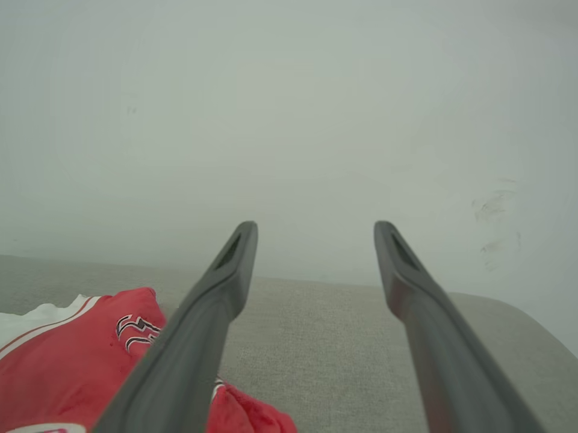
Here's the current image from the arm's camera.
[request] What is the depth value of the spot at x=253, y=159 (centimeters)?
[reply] 59.8 centimeters
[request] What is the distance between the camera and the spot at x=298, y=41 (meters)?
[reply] 0.523 meters
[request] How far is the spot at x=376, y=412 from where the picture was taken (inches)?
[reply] 10.0 inches
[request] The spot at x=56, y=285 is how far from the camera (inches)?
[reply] 17.3 inches
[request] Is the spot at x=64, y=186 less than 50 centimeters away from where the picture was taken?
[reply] no
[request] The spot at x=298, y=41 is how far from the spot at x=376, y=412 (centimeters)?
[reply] 56.3 centimeters
